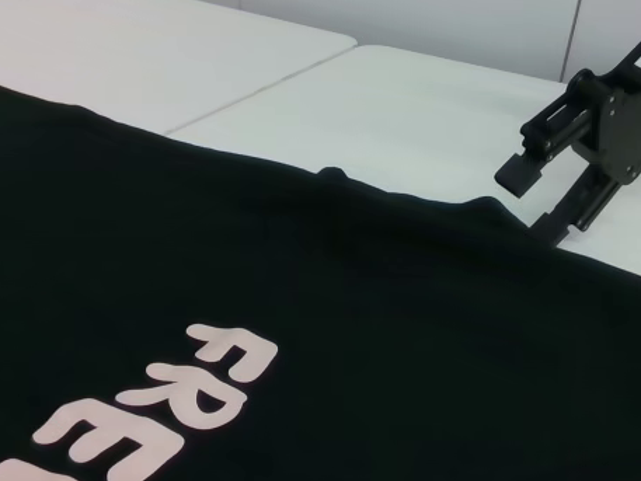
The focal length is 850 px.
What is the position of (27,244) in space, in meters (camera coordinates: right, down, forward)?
(-0.154, 0.002, 0.455)

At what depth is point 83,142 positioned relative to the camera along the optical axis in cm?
57.5

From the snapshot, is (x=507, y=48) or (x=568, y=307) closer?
(x=568, y=307)

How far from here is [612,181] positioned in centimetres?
49.8

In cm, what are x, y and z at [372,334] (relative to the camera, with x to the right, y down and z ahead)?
(2.5, 4.5, 40.7)

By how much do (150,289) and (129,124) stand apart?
23.7 cm

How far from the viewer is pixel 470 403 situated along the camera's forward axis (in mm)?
368

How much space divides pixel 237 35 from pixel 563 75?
32.9 centimetres

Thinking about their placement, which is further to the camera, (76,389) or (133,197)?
(133,197)

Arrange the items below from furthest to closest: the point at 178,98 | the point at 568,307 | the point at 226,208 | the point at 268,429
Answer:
the point at 178,98
the point at 226,208
the point at 568,307
the point at 268,429

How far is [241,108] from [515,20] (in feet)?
1.077

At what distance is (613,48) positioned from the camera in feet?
2.704

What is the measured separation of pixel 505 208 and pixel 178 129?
0.252 meters

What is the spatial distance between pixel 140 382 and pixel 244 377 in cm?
4.4

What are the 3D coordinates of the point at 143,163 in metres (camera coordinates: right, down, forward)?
(-0.114, -0.050, 0.554)

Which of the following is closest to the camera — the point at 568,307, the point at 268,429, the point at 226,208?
the point at 268,429

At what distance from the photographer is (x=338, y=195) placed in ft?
1.695

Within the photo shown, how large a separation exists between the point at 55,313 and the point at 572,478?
239mm

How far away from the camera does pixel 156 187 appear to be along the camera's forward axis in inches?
20.70

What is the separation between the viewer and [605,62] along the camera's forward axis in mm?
833

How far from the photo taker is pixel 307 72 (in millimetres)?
789

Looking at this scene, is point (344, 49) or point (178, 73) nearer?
point (178, 73)

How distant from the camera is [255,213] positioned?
50.4 cm
